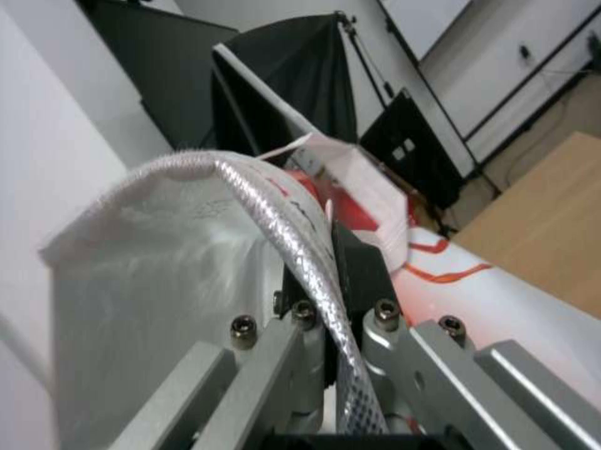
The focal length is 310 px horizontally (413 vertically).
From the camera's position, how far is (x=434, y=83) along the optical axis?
2.436 metres

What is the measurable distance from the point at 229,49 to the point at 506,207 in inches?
40.37

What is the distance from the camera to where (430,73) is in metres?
2.422

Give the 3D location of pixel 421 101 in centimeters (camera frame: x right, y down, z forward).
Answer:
(95.4, -73.6, 240.6)

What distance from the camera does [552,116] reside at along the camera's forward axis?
2.193 m

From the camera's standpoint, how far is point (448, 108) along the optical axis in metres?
2.471

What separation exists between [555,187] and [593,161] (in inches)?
2.20

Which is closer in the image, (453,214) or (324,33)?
(324,33)

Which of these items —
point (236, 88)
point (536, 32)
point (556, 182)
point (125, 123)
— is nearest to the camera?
point (556, 182)

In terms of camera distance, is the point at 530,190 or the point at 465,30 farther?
the point at 465,30

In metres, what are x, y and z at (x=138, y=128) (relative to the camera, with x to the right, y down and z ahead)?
(-0.546, -0.244, 1.018)

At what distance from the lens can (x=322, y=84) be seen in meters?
1.200

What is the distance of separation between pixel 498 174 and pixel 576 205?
2.130 metres

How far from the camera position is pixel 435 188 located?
259.9 cm

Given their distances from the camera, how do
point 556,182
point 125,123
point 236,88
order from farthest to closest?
point 236,88
point 125,123
point 556,182

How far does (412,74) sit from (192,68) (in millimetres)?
1820

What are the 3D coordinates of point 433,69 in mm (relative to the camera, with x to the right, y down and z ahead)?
(1057, -929, 2408)

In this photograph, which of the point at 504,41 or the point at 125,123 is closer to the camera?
the point at 125,123

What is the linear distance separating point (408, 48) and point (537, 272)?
6.387ft

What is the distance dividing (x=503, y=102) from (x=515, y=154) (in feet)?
1.130

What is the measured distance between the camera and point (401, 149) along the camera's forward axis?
2551mm

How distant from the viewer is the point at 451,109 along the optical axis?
97.21 inches

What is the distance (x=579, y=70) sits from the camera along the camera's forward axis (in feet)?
7.177
